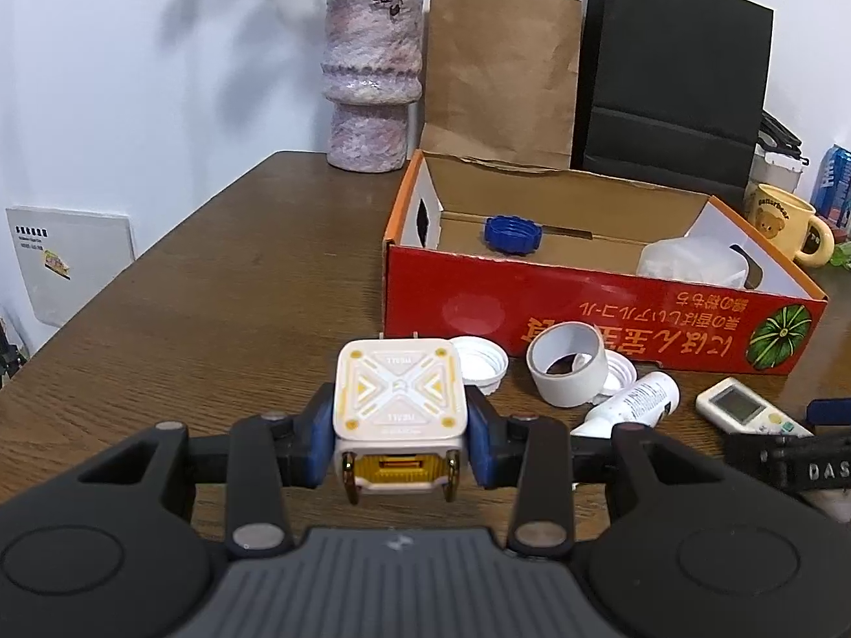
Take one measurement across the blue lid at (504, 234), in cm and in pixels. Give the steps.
Real span ≈ 5.2 cm
Edge pixels: (484, 232), (541, 238)
Apparent span = √((541 − 484)² + (238 − 232)²) = 57 px
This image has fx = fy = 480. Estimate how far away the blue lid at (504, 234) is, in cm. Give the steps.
Distance = focal length × real span / apparent span = 480 × 5.2 / 57 = 43.8 cm
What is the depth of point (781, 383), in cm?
27.6
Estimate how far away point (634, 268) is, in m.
0.42
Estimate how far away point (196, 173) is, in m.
0.77
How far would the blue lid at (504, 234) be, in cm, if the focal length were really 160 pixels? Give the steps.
Distance = focal length × real span / apparent span = 160 × 5.2 / 57 = 14.6 cm
